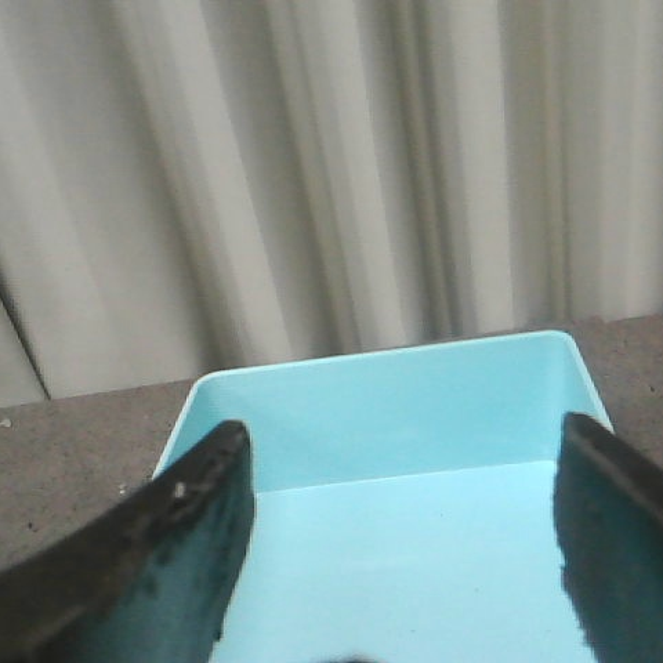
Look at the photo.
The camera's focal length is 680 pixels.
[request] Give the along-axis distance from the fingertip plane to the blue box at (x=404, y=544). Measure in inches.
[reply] Around 9.8 inches
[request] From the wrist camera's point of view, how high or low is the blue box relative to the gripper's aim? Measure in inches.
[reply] Down by 8.6 inches
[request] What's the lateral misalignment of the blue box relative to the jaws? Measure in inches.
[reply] Right by 0.3 inches
